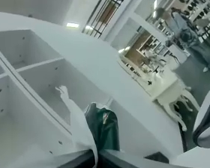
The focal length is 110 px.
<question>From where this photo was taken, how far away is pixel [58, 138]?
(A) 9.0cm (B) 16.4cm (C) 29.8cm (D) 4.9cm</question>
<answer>C</answer>
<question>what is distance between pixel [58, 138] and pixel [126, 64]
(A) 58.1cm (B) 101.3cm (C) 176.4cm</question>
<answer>C</answer>
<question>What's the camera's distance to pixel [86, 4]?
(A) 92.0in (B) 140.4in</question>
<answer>B</answer>
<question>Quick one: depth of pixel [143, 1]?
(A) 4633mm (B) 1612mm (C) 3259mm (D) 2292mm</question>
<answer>C</answer>
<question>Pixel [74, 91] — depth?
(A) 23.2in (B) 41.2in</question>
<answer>A</answer>
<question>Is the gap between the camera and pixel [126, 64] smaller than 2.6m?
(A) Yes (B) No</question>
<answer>A</answer>
